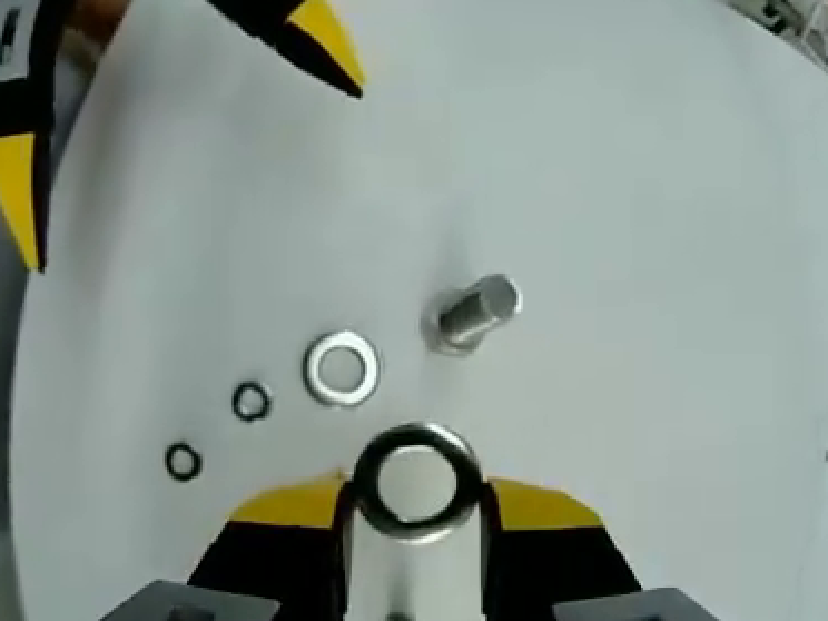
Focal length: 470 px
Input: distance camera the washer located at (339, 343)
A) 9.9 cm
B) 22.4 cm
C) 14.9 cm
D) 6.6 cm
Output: B
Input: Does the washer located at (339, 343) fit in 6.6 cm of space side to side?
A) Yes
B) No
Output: A
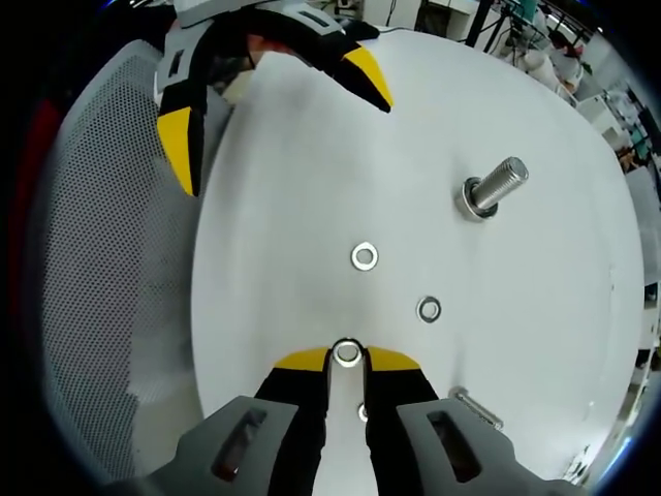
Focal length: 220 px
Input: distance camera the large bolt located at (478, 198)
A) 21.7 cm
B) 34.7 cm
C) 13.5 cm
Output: C
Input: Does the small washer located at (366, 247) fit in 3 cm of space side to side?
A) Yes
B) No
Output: A
